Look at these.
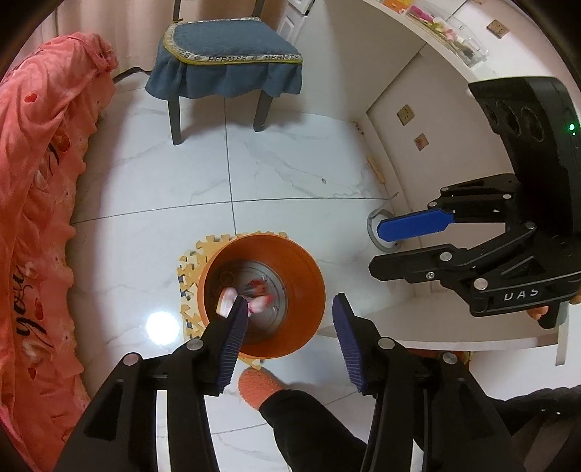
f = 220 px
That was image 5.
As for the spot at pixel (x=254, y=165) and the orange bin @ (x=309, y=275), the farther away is the spot at pixel (x=254, y=165).
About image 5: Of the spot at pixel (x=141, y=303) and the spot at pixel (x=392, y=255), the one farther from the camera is the spot at pixel (x=141, y=303).
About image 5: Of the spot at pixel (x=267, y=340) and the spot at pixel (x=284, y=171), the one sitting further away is the spot at pixel (x=284, y=171).
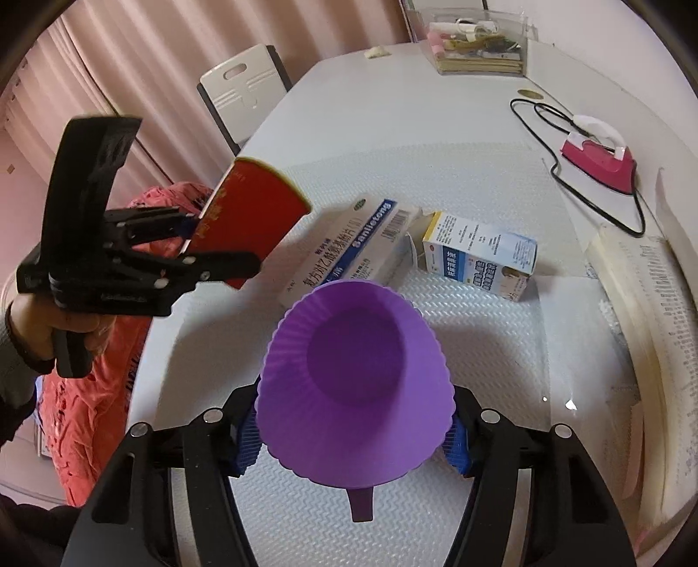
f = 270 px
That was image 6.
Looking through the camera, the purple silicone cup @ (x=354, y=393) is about 114 mm away.
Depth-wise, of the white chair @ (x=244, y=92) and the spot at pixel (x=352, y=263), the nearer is the spot at pixel (x=352, y=263).
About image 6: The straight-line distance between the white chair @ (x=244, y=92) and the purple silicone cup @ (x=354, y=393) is 1169 mm.
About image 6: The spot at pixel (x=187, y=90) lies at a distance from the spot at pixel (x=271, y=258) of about 1421 mm.
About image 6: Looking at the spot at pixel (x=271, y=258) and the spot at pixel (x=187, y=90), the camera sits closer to the spot at pixel (x=271, y=258).
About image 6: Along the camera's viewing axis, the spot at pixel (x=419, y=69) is 416 mm out.
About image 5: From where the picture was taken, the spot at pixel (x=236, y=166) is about 784 mm away.
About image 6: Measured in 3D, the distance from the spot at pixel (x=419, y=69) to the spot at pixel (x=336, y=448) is 658 mm.
